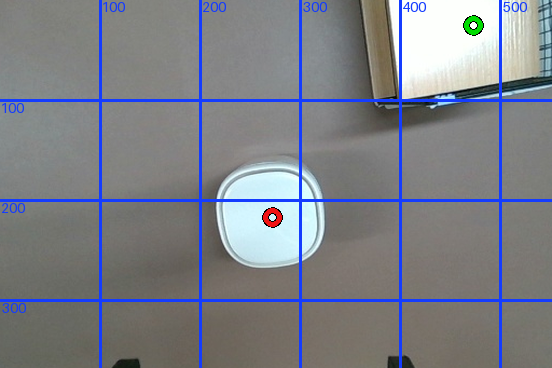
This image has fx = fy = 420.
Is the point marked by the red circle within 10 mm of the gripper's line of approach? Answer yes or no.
no
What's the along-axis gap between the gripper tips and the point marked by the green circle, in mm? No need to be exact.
316
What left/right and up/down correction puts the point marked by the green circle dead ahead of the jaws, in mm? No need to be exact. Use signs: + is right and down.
(199, -212)
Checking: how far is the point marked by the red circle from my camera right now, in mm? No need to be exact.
514
